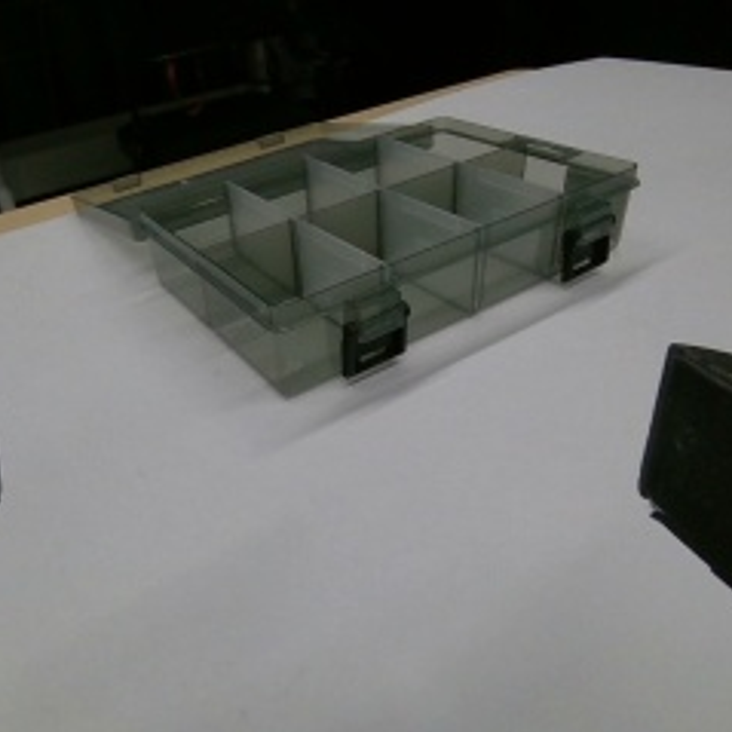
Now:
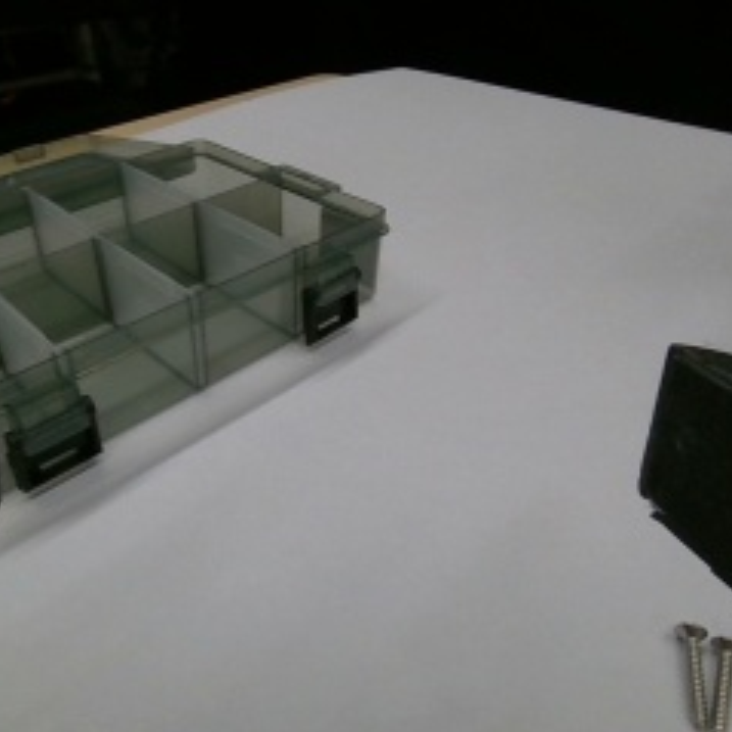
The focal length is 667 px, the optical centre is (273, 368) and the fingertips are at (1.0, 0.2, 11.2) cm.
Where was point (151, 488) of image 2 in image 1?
[447, 381]
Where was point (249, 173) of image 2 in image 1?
[491, 143]
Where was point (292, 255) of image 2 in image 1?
[556, 201]
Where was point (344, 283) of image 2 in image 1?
[600, 227]
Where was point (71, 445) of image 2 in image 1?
[383, 343]
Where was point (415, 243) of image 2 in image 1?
[651, 203]
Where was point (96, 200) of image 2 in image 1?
[355, 169]
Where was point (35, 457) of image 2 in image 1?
[364, 346]
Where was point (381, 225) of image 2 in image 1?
[631, 179]
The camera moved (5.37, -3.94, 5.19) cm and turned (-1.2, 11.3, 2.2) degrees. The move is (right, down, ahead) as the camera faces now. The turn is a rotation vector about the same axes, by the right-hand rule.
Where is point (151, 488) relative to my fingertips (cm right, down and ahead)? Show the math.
Same point in image 1: (447, 381)
Lens distortion: small
With the camera's turn undone = (447, 381) rotated by (1.2, -11.3, -2.2) degrees = (312, 363)
Shift in x = 312 - 151 = 161 px
Pixels from centre = 312 - 273 = 39 px
Depth = (focal length * move right - pixels from centre * move ahead) / shift = (667 * 5.37 - 39 * 5.19) / 161 = (3581.79 - 202.41) / 161 = 3379.38 / 161 = 21.0 cm
Right of the camera = (x - centre x) * depth / focal length = (151 - 273) * 21.0 / 667 = -3.8 cm
Down from the camera = (y - centre y) * depth / focal length = (488 - 368) * 21.0 / 667 = 3.8 cm
Offset = (right, down, depth) - fingertips = (-3.8, 3.8, 21.0) - (1.0, 0.2, 11.2) = (-4.8, 3.6, 9.8) cm
Between the fingers? no
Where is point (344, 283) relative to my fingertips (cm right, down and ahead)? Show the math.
Same point in image 1: (600, 227)
Lens distortion: small
With the camera's turn undone = (600, 227) rotated by (1.2, -11.3, -2.2) degrees = (445, 214)
Shift in x = 445 - 344 = 101 px
Pixels from centre = 445 - 273 = 172 px
Depth = (focal length * move right - pixels from centre * move ahead) / shift = (667 * 5.37 - 172 * 5.19) / 101 = (3581.79 - 892.68) / 101 = 2689.11 / 101 = 26.6 cm
Right of the camera = (x - centre x) * depth / focal length = (344 - 273) * 26.6 / 667 = 2.8 cm
Down from the camera = (y - centre y) * depth / focal length = (283 - 368) * 26.6 / 667 = -3.4 cm
Offset = (right, down, depth) - fingertips = (2.8, -3.4, 26.6) - (1.0, 0.2, 11.2) = (1.8, -3.6, 15.4) cm
Between the fingers? no
